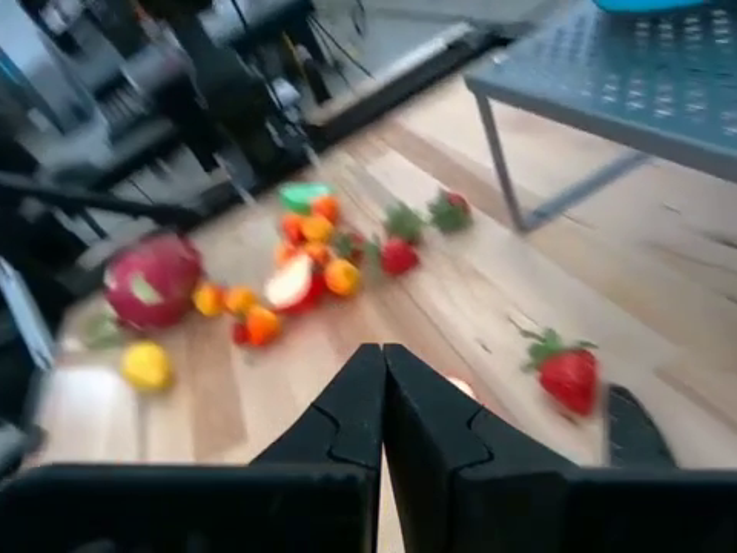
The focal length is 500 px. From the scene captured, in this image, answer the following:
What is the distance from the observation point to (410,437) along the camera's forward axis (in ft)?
0.250

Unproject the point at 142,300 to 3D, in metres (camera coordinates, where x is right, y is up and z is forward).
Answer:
(-0.229, -0.024, 0.488)

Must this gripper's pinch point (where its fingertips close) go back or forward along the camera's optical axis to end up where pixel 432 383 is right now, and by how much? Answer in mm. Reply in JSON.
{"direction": "back", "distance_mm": 27}

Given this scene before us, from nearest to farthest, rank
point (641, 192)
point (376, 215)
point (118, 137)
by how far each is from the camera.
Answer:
point (641, 192)
point (376, 215)
point (118, 137)

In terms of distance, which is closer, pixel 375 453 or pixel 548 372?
pixel 375 453

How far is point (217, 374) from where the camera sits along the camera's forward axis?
17.28 inches

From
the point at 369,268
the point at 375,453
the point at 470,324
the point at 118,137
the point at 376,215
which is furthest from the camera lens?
the point at 118,137

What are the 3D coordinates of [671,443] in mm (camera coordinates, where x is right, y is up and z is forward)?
(149, -82, 255)

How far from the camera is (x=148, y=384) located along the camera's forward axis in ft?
1.439

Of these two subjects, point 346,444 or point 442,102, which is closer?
point 346,444

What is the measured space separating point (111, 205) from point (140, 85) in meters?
0.475

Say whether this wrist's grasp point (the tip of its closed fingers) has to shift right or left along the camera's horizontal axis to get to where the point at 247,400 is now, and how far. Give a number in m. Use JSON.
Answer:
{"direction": "left", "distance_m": 0.102}

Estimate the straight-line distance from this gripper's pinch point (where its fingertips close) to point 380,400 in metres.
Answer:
0.032

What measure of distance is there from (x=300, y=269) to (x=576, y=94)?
0.874ft

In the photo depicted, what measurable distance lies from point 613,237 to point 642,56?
0.142 metres

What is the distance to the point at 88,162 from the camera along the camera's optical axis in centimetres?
99.0

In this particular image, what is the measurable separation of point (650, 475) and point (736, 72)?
24.9 centimetres

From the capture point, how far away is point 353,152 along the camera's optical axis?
2.194ft

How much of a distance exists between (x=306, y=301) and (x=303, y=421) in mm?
375

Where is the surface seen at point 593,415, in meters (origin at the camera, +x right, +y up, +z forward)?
(0.122, -0.076, 0.279)

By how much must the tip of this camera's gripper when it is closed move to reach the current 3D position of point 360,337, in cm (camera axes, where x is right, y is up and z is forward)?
(-1.1, -3.0, 29.1)

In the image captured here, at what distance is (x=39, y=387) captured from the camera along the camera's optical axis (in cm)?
55.5

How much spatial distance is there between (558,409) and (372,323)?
161mm

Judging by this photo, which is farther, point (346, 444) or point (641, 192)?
point (641, 192)

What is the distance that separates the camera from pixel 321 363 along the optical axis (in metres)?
0.395

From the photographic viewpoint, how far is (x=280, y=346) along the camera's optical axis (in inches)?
17.05

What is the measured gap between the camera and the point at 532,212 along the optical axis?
427mm
